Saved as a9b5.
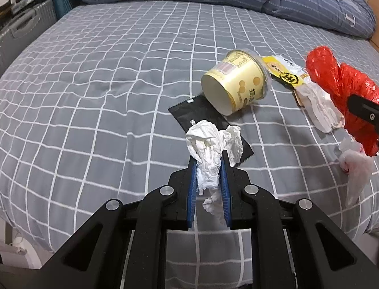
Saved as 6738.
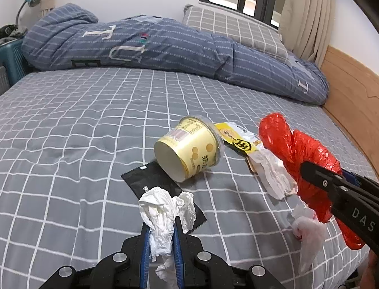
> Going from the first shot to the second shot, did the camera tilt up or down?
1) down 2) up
2) up
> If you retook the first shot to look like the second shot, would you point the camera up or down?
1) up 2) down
1) up
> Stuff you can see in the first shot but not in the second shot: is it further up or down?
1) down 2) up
1) down
